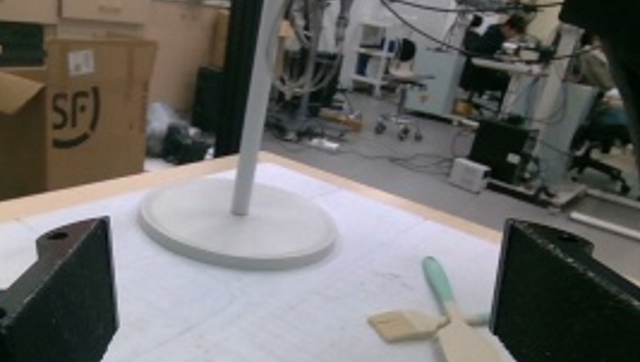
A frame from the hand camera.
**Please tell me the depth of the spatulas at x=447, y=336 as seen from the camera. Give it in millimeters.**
397 mm

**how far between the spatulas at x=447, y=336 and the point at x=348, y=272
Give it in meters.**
0.120 m

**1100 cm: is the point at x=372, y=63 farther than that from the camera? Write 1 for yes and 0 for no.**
0

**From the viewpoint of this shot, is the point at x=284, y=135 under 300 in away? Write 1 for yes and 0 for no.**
1

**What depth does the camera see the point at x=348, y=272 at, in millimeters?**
490 mm

